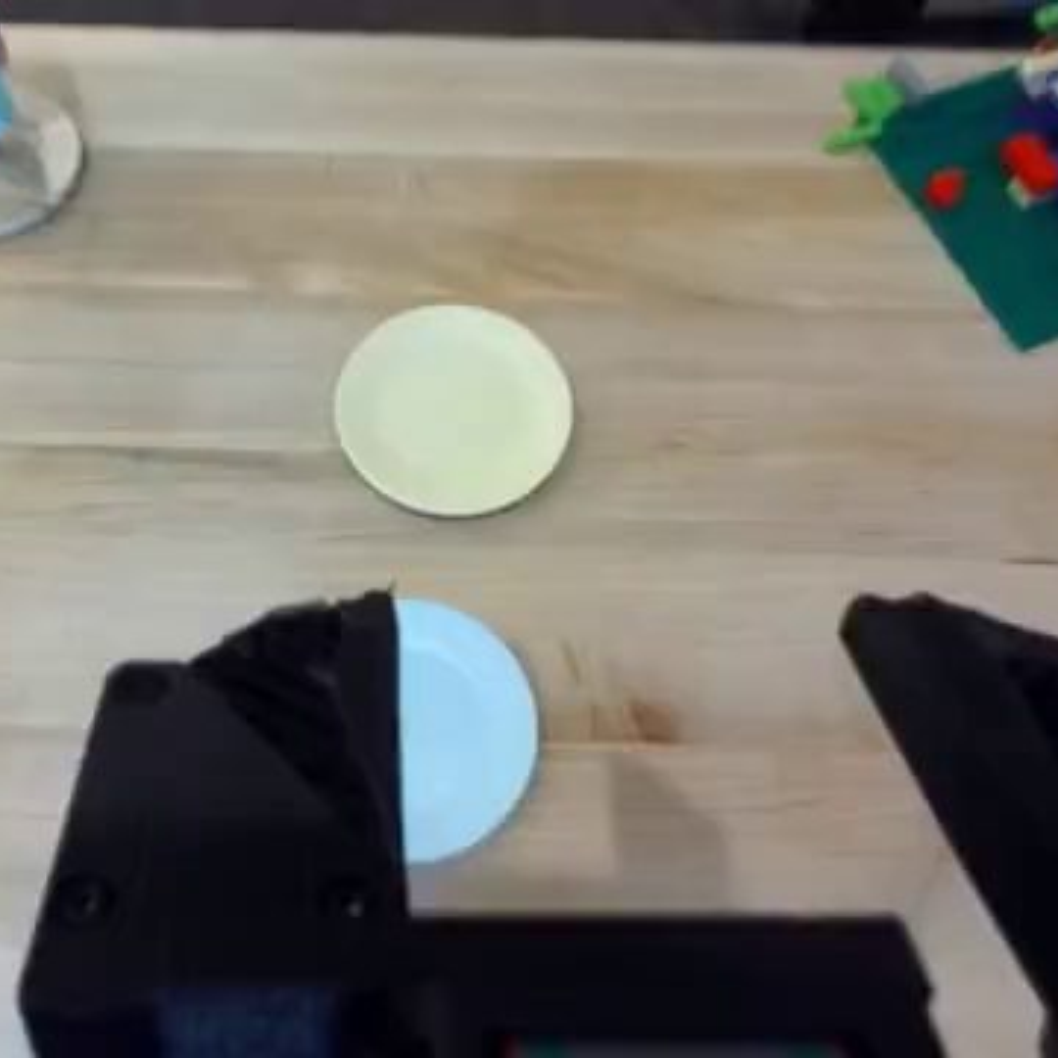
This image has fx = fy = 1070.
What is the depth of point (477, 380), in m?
0.529
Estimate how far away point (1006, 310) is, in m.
0.548
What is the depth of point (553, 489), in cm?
51.3
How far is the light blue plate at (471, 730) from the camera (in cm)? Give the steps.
True span ≈ 10.1 cm
Edges: (465, 613), (472, 848)
Span in the image = √((472 − 465)² + (848 − 613)²) = 235 px
Distance = focal length × true span / span in the image = 1070 × 10.1 / 235 = 46.0 cm
